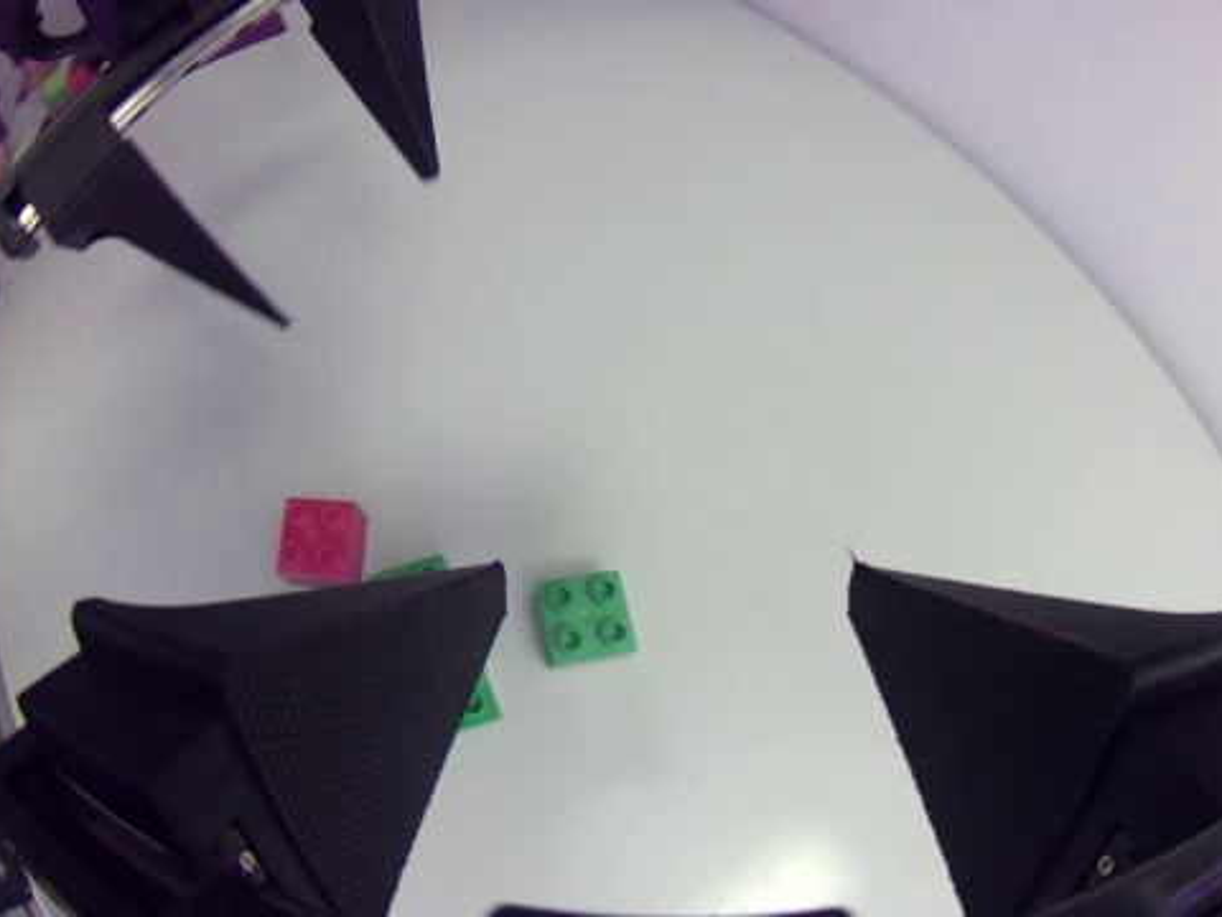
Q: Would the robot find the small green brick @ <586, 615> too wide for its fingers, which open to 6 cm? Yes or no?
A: no
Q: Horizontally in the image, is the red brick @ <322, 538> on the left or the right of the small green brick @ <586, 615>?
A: left
